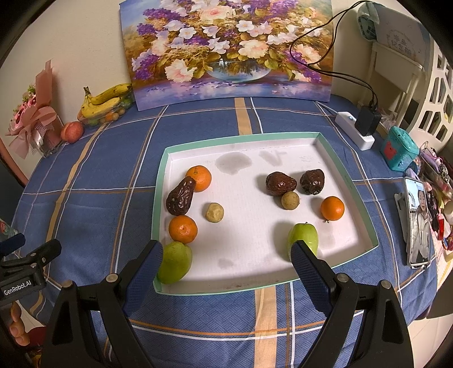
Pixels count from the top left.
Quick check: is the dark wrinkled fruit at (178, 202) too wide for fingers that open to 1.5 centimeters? Yep.
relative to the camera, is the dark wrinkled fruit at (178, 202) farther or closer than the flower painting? Closer.
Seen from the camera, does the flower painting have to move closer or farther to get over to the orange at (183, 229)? Closer.
